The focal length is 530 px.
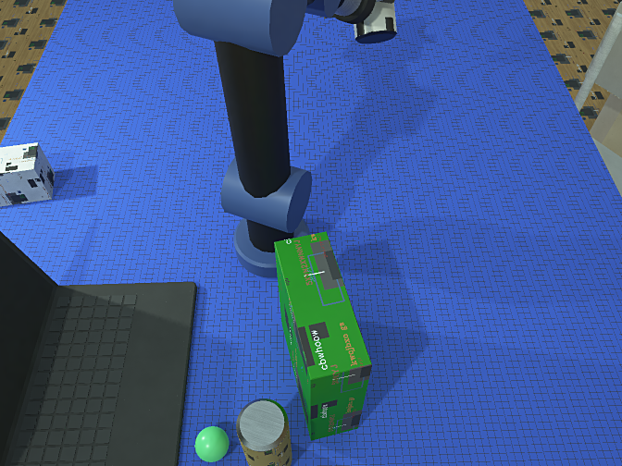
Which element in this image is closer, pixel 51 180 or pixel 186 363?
pixel 186 363

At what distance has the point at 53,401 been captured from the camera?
67.1 centimetres

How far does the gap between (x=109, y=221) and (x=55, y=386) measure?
282 millimetres

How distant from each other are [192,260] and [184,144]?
0.26 m

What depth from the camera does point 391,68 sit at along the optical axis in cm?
110.6

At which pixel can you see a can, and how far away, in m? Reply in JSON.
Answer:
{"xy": [265, 434], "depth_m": 0.529}

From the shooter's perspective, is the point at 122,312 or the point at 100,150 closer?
the point at 122,312

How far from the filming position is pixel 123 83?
1078 millimetres

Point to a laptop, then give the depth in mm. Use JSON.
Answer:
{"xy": [39, 364], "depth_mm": 702}

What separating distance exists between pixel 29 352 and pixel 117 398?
136 mm

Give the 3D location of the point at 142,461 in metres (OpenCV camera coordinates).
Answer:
(-0.200, 0.271, 0.629)

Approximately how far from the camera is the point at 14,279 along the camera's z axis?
68.5 centimetres

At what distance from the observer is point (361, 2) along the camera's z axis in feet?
2.80

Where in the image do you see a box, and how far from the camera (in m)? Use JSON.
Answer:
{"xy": [6, 176], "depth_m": 0.833}

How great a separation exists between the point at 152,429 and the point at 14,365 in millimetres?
192

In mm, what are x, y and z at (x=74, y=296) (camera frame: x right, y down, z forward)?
(-340, 91, 765)

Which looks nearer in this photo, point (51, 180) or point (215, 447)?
point (215, 447)

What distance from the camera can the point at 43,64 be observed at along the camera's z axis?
1117 mm

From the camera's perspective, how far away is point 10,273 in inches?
26.77

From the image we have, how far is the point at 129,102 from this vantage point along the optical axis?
3.422 feet
